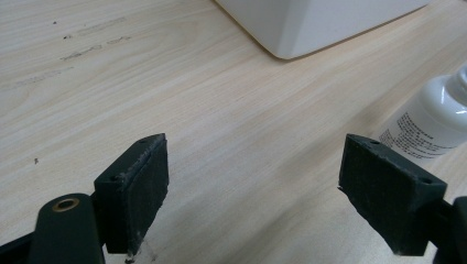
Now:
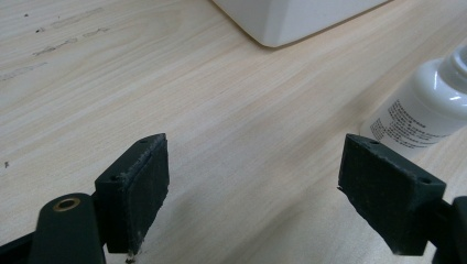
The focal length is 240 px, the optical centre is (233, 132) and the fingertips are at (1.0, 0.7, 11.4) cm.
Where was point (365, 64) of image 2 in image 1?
[374, 77]
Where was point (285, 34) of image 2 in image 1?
[299, 47]
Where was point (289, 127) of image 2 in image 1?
[300, 135]
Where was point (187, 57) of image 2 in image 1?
[205, 66]
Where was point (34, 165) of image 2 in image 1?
[61, 162]
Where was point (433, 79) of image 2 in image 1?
[440, 94]
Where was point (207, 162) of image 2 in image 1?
[223, 165]
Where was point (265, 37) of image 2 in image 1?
[280, 50]
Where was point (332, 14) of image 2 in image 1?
[343, 30]
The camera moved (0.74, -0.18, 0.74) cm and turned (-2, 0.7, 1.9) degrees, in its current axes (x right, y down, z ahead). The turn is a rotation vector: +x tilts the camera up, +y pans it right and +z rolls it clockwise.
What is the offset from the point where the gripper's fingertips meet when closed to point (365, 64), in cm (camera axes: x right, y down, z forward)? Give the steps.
Match in image 1: (374, 77)
Lens distortion: small
Corrected for the turn = (374, 77) rotated by (2, -0.7, -1.9) degrees = (369, 64)
Disparity in x = 369 − 365 = 4 px, too small to triangulate
Depth ≈ 17.8 cm
Right of the camera = (x − centre x) × depth / focal length = (365 − 233) × 17.8 / 240 = 9.8 cm
Down from the camera = (y − centre y) × depth / focal length = (64 − 132) × 17.8 / 240 = -5.0 cm
From the fingertips = (right, down, depth) − fingertips = (9.8, -5.0, 17.8) − (1.0, 0.7, 11.4) = (8.8, -5.7, 6.4) cm
Would the fingertips close on that exact spot? no
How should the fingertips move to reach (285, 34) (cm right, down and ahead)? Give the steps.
Match in image 1: (299, 47)
Lens distortion: small
Corrected for the turn = (299, 47) rotated by (2, -0.7, -1.9) degrees = (294, 36)
Disparity in x = 294 − 285 = 9 px, too small to triangulate
Depth ≈ 16.1 cm
Right of the camera = (x − centre x) × depth / focal length = (285 − 233) × 16.1 / 240 = 3.5 cm
Down from the camera = (y − centre y) × depth / focal length = (34 − 132) × 16.1 / 240 = -6.6 cm
From the fingertips = (right, down, depth) − fingertips = (3.5, -6.6, 16.1) − (1.0, 0.7, 11.4) = (2.5, -7.3, 4.7) cm
Would the fingertips close on that exact spot? no
